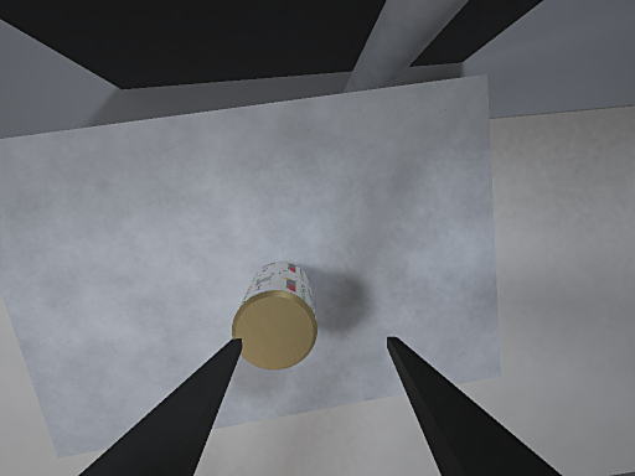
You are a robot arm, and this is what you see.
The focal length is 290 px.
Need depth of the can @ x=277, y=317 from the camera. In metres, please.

0.25 metres.

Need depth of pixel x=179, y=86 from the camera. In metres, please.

1.00 metres.

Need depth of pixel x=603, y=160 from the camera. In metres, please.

0.36 metres.

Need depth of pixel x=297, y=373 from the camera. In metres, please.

0.38 metres.

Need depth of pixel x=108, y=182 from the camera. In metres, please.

0.33 metres.

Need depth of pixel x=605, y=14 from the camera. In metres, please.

1.07 metres.

